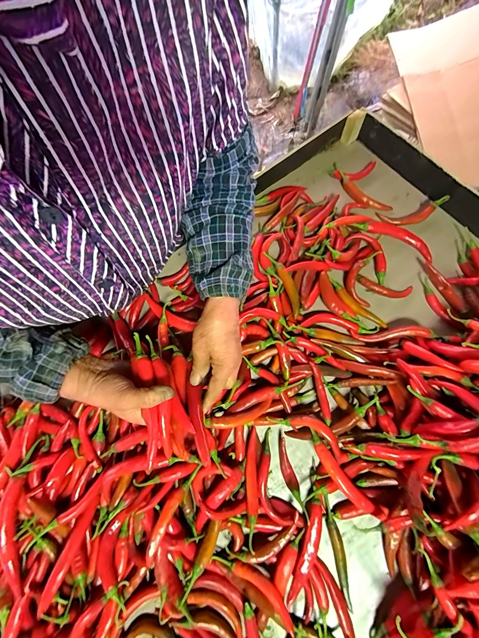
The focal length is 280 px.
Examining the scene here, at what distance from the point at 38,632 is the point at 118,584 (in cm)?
10.1

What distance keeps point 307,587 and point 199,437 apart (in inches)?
10.71

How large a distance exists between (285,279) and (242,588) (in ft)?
1.48

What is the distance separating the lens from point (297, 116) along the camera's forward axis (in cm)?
212.5

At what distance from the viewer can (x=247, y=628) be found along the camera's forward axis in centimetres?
36.5

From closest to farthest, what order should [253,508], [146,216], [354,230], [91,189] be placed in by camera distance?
[91,189]
[146,216]
[253,508]
[354,230]

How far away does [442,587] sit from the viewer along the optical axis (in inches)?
12.84

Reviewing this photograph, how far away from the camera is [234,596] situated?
38.4 centimetres

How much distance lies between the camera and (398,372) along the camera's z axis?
1.410 ft

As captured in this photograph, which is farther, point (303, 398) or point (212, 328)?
point (303, 398)

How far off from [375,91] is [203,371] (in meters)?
2.78

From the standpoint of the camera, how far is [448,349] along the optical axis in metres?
0.42

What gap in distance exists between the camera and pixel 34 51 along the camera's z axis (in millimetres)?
137

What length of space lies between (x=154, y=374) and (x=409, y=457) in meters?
0.35

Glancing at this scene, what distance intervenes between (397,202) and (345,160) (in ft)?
0.45

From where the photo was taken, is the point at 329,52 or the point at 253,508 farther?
the point at 329,52

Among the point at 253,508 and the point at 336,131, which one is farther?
the point at 336,131

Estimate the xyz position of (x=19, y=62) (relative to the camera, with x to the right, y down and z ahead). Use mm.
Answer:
(-105, -123, 135)

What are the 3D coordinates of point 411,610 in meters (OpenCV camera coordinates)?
(0.219, 0.372, 0.360)

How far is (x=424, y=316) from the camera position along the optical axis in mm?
506

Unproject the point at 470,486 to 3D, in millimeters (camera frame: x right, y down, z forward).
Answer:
(291, 212, 356)

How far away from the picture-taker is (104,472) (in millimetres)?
406

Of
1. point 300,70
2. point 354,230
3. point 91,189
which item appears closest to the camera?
point 91,189
